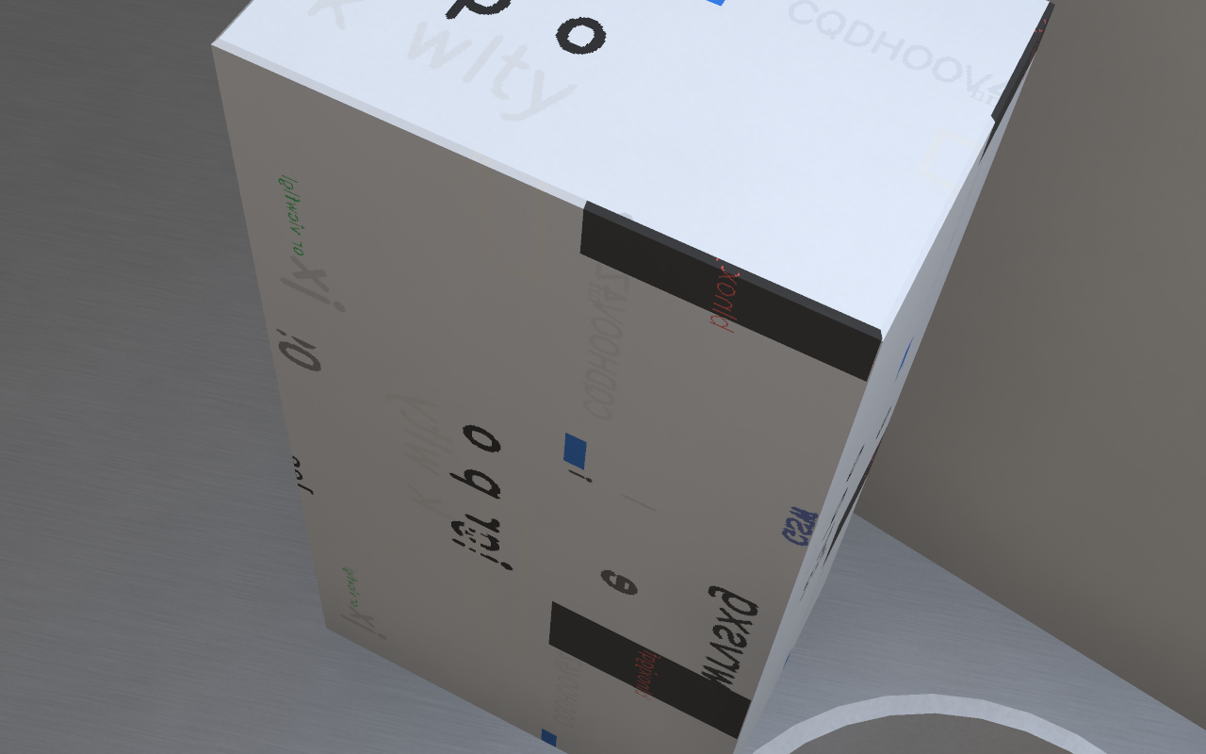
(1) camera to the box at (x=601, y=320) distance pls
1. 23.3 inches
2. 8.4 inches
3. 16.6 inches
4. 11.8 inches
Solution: 2
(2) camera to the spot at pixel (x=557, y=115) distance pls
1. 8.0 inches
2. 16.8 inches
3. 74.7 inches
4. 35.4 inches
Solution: 1
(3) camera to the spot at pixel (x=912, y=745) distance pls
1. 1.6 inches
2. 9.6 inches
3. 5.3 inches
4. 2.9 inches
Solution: 2
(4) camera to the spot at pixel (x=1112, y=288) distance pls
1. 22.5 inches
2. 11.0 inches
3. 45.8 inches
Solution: 2
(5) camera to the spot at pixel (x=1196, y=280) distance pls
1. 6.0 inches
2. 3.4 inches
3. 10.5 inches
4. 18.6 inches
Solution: 3
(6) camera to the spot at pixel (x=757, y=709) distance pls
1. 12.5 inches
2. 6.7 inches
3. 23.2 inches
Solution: 1
